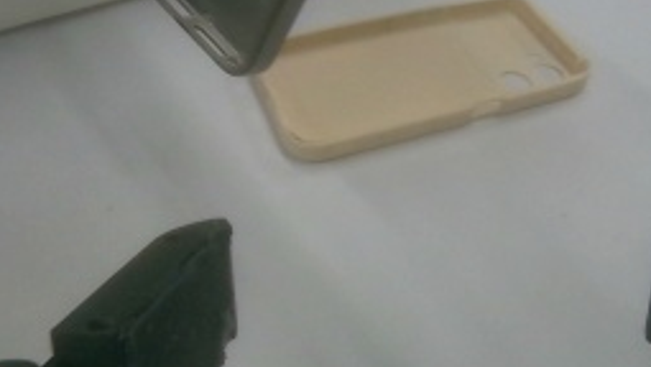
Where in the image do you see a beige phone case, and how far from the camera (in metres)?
[414,70], 0.295 metres

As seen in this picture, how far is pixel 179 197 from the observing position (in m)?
0.242

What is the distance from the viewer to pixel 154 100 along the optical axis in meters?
0.278

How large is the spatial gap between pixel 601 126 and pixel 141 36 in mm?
244

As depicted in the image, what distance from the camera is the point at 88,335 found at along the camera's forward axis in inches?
2.62

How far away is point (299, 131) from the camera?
26.5cm

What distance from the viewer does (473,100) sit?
27.6 centimetres

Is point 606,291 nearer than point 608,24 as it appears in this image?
Yes

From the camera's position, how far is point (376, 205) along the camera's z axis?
24.0cm

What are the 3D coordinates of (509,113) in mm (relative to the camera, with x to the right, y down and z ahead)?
(95, -36, 278)

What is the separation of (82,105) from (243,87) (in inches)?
2.90

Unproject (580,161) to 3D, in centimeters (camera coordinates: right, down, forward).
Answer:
(12.4, -1.1, 25.7)

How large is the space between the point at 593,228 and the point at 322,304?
124 mm

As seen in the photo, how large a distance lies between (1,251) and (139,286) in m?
0.178

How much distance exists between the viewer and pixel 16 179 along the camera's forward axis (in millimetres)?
247

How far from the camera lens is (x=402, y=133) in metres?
0.262

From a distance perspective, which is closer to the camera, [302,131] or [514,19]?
[302,131]

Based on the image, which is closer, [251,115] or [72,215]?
[72,215]
